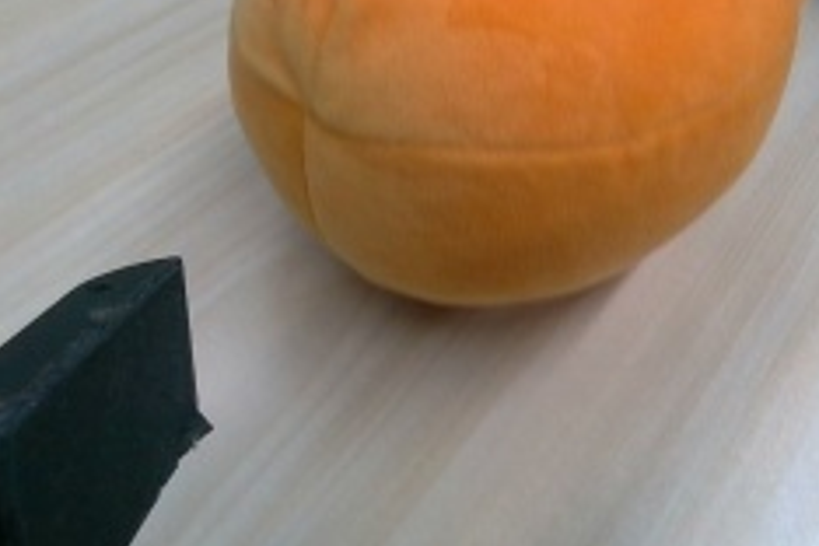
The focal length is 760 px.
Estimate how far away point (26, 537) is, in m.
0.062
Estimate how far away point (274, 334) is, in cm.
19.6
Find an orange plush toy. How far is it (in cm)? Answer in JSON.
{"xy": [519, 1], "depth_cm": 12.9}
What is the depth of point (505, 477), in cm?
17.6
